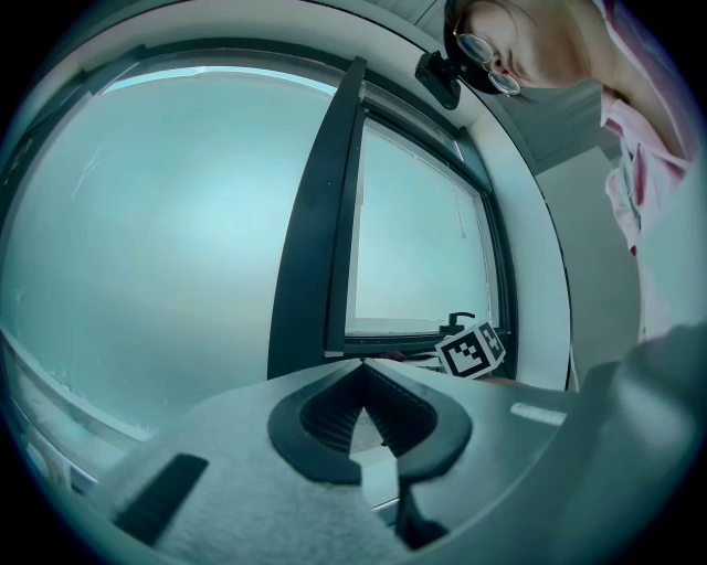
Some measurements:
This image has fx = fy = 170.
which one is more distant the point at column 256, row 315 or the point at column 365, row 246
point at column 365, row 246
How far does the camera sit from the point at column 420, row 162? In cm, please. Just the number.
63.7
Find the distance between the point at column 256, row 315 and the point at column 325, row 323. In cm, please. Just the number.
12.7
Between the point at column 365, row 246 and the point at column 347, row 253, what's the distance? In cm, please. Just the number.
13.5
Determine whether the point at column 376, row 305 or the point at column 446, row 184 is closer to the camera.
point at column 376, row 305
Compute the depth of the point at column 325, row 323 in camera coordinates. In cm, please. Just the number.
26.5
